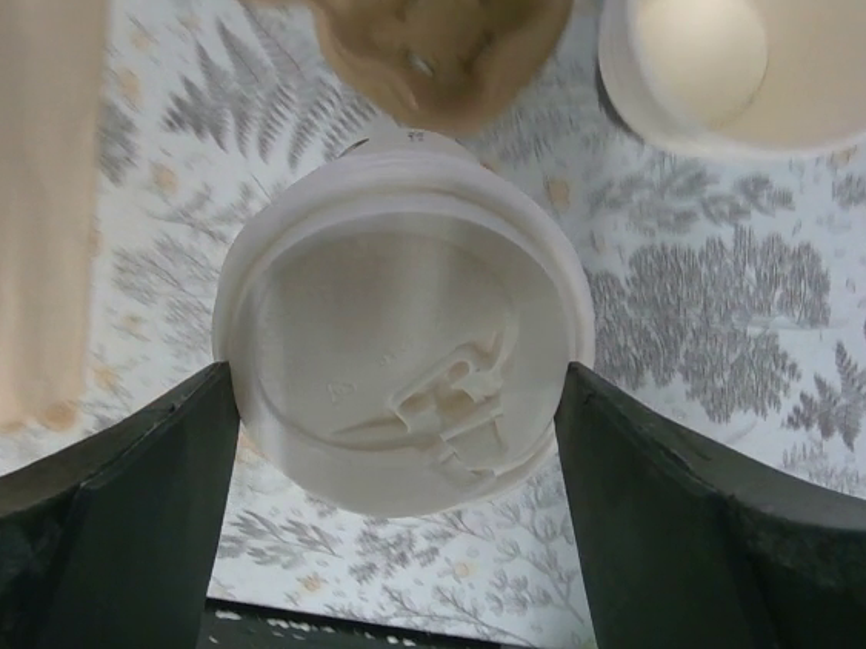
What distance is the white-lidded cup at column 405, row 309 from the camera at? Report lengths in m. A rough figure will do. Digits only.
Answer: 0.14
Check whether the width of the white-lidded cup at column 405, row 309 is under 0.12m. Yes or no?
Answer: yes
